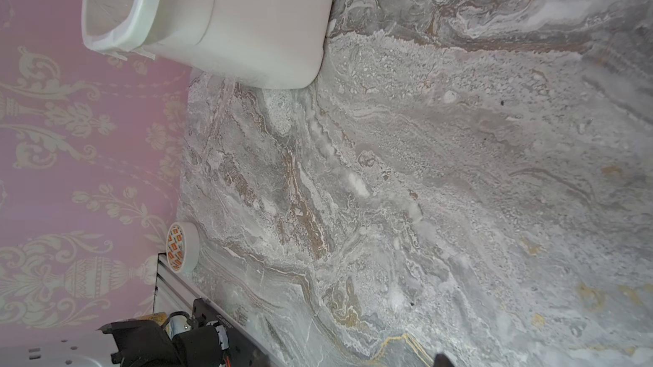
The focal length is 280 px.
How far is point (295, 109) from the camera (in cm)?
36.1
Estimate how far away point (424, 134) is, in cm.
25.1
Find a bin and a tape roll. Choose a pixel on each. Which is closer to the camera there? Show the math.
Bin: pixel (249, 29), depth ≈ 25.4 cm
Tape roll: pixel (181, 247), depth ≈ 52.2 cm
Comparison: 25.4 < 52.2
Closer: bin
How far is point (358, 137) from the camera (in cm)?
29.7
